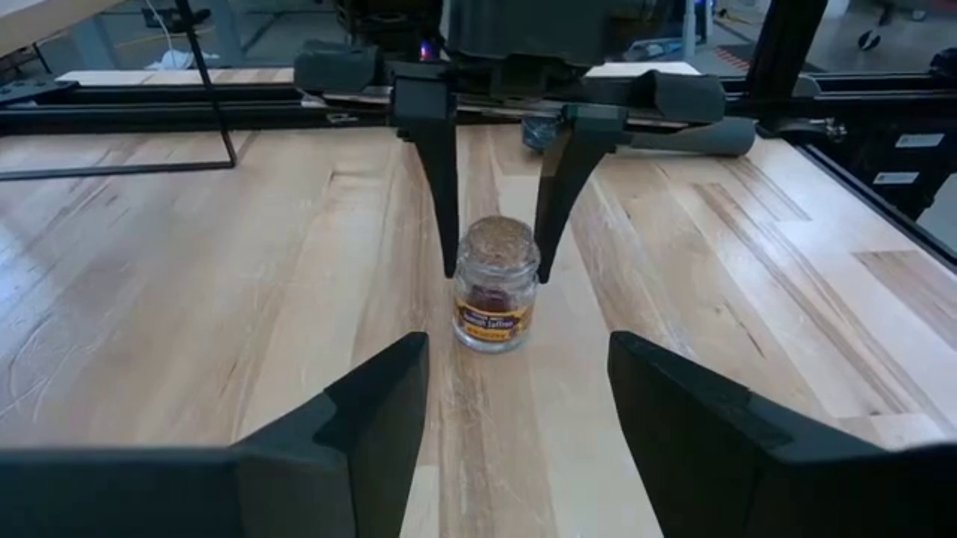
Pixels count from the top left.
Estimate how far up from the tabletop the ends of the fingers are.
105 millimeters.

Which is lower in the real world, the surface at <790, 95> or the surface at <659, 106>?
The surface at <790, 95>.

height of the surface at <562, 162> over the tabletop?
92 millimeters.

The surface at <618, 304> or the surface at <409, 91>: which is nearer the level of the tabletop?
The surface at <618, 304>.

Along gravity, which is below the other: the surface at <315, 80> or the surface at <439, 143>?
The surface at <439, 143>.

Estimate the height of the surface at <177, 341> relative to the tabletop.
0 millimeters.

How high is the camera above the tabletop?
190 millimeters.

